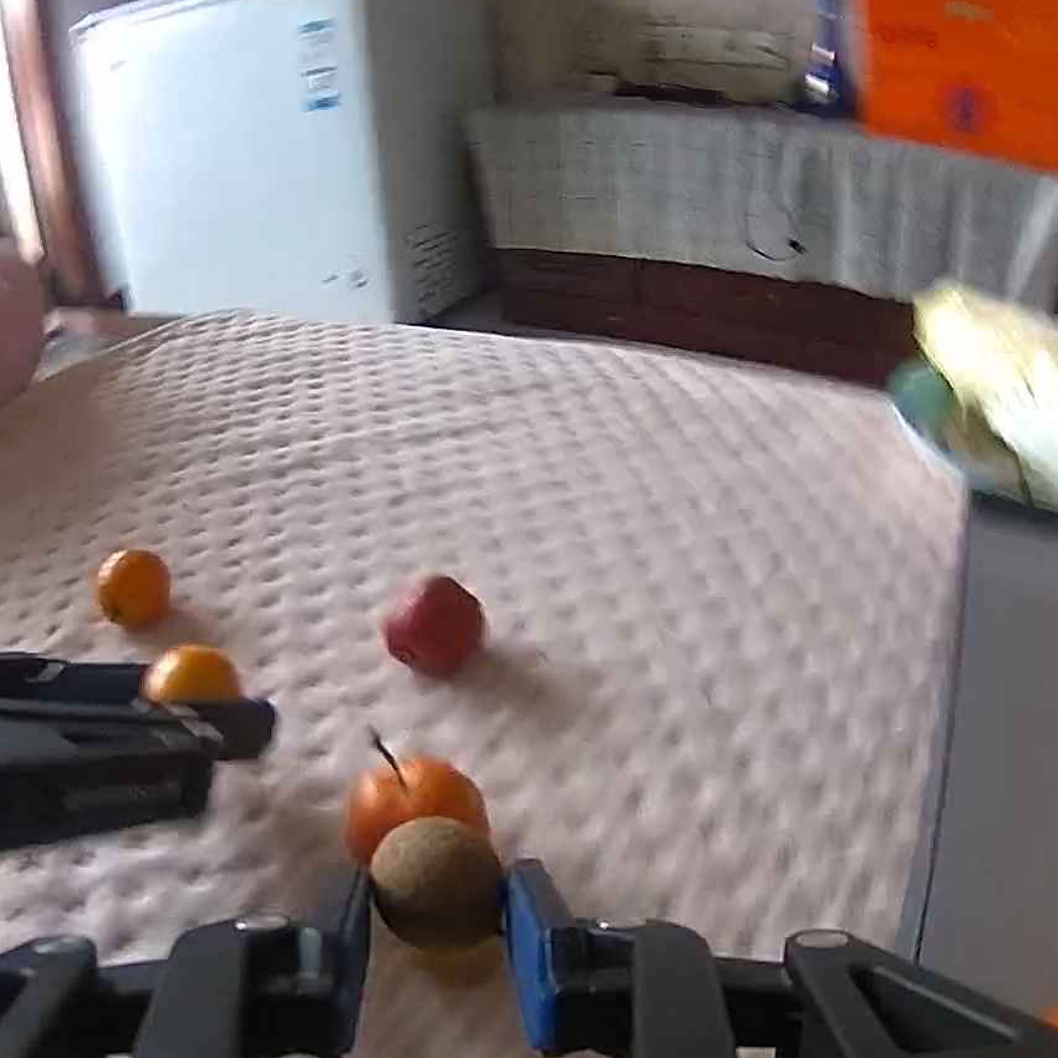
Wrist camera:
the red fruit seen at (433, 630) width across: 34 millimetres.
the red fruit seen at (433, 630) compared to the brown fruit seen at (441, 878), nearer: The brown fruit.
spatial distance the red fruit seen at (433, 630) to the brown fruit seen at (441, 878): 190 millimetres.
